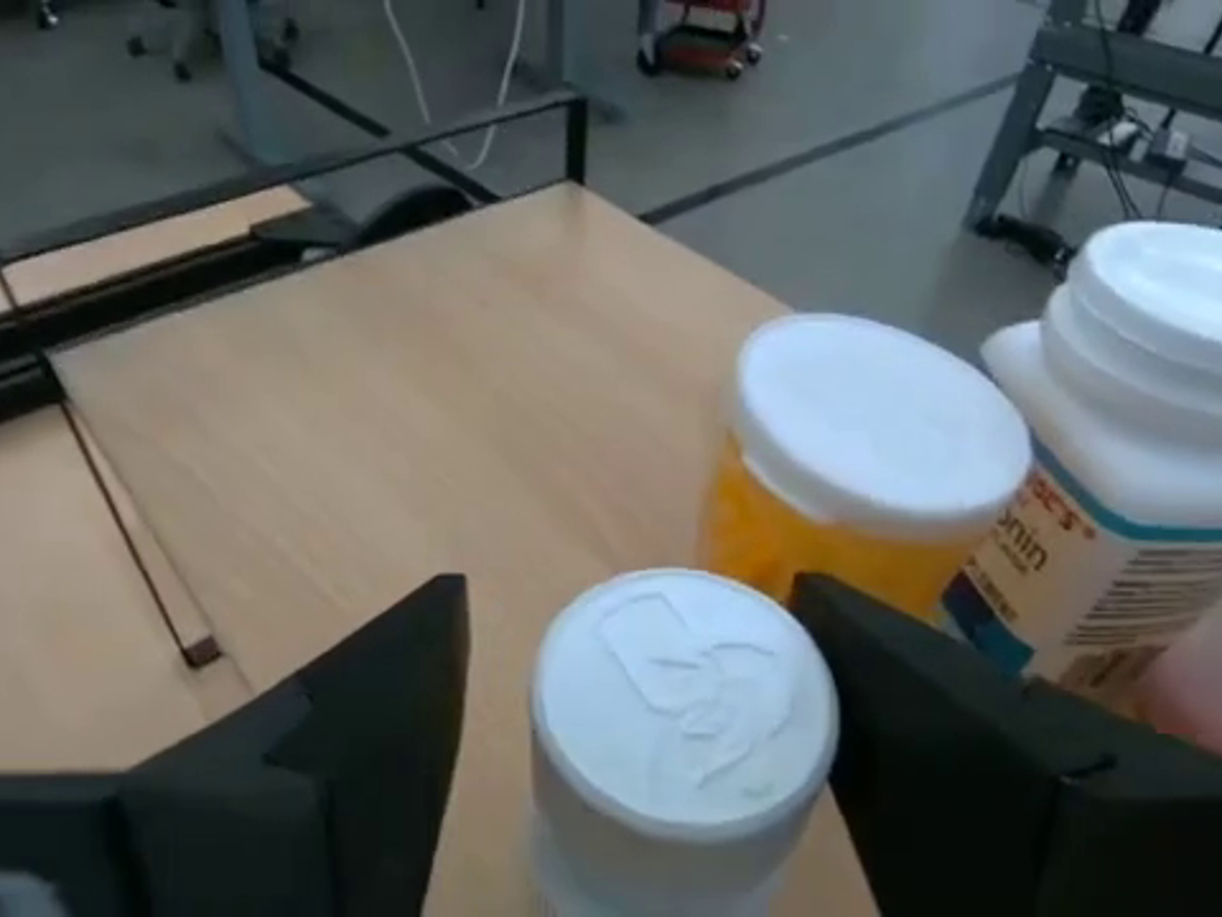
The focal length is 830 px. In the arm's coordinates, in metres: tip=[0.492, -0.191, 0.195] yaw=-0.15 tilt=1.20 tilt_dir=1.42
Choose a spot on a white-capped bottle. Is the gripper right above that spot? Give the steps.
White-capped bottle: pixel (681, 694)
Going straight down, the gripper lands at: (607, 809)
Offset right in the picture ≈ 0.003 m
Offset up in the picture ≈ -0.021 m (as if seen from straight overhead; perspective puts the point's pixel above the landing spot)
Picture right, in the arm's axes = (cos(yaw), sin(yaw)) = (cos(-0.15), sin(-0.15)) = (0.989, -0.149)
Picture up, in the arm's axes = (-sin(yaw), cos(yaw)) = (0.149, 0.989)
Move = offset right * picture right + offset up * picture up = 0.003 * (0.989, -0.149) + (-0.021) * (0.149, 0.989) = (0.000, -0.021) m
New position = tip + move = (0.492, -0.191) + (0.000, -0.021) = (0.492, -0.212) m
Length of the move = sqrt(0.000^2 + (-0.021)^2) = 0.021 m
Lined up (within 0.02 m)? 0.021 >= 0.02, so no
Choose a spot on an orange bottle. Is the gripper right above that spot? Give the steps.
Orange bottle: pixel (869, 485)
Going straight down, the gripper lands at: (607, 809)
Offset right in the picture ≈ 0.033 m
Offset up in the picture ≈ 0.015 m
Picture right, in the arm's axes = (cos(yaw), sin(yaw)) = (cos(-0.15), sin(-0.15)) = (0.989, -0.149)
Picture up, in the arm's axes = (-sin(yaw), cos(yaw)) = (0.149, 0.989)
Move = offset right * picture right + offset up * picture up = 0.033 * (0.989, -0.149) + 0.015 * (0.149, 0.989) = (0.035, 0.010) m
New position = tip + move = (0.492, -0.191) + (0.035, 0.010) = (0.527, -0.181) m
Length of the move = sqrt(0.035^2 + 0.010^2) = 0.036 m
Lined up (within 0.02 m)? 0.036 >= 0.02, so no
